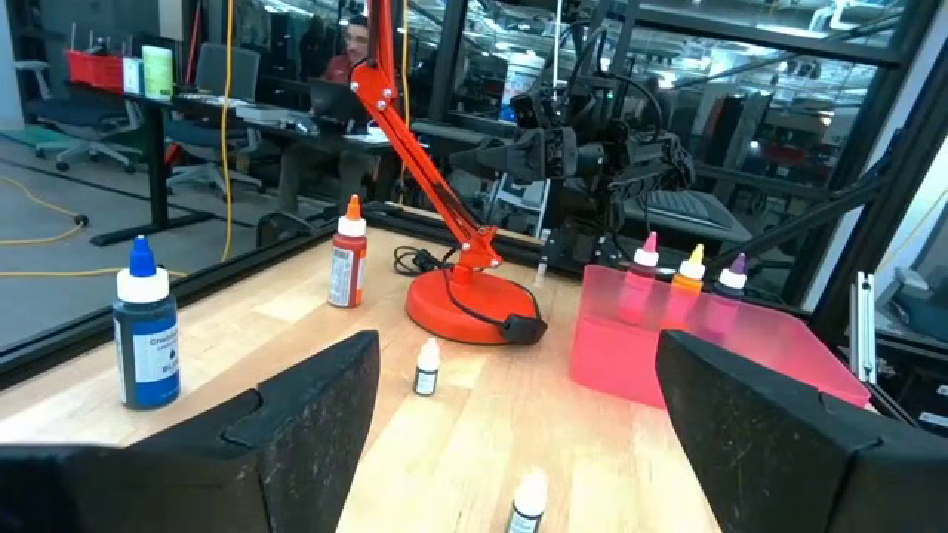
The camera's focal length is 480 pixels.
> If the photo were rotated 180 degrees, would the small bottle @ (350, 243) be to the right or left of the blue bottle @ (142, 308)?
left
> Answer false or true: in the wrist camera view, the gripper is to the left of the small bottle @ (350, 243).
false
> Does the blue bottle @ (142, 308) miss out on being the less distant of it and the small bottle @ (350, 243) from the lens?
no
